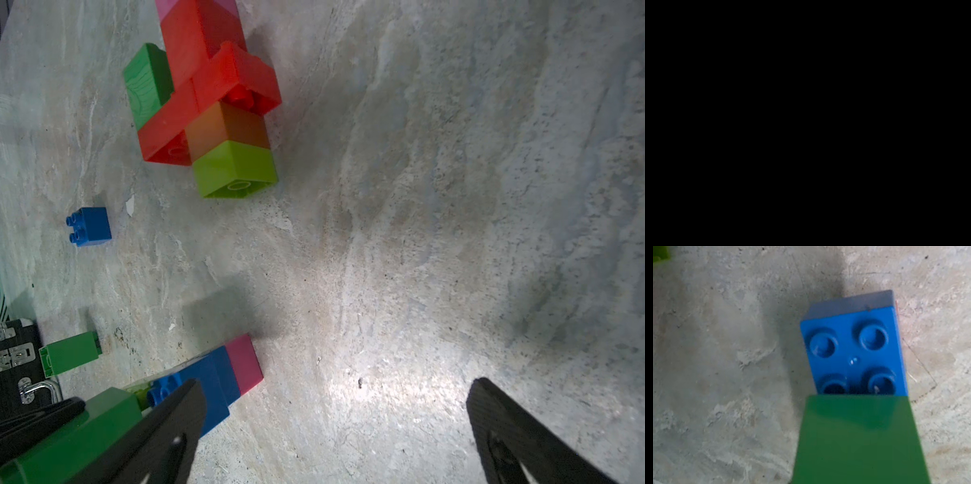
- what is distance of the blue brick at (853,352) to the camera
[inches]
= 4.2
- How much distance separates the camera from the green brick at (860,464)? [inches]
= 3.0
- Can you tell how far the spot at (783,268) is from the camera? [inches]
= 6.2
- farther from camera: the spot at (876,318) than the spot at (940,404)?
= no
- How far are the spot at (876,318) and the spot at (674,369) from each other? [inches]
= 5.6
